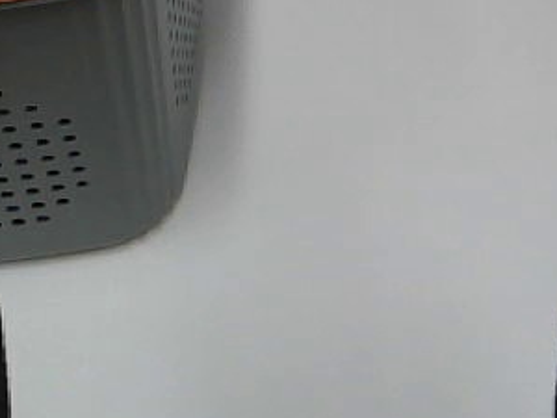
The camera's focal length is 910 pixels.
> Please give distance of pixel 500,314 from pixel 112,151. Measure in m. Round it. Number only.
0.18
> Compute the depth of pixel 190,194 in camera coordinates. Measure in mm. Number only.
454
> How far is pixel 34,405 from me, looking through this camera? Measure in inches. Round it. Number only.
15
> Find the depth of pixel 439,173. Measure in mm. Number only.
459
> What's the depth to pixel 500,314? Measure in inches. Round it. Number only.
16
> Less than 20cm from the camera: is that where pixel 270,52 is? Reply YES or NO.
NO
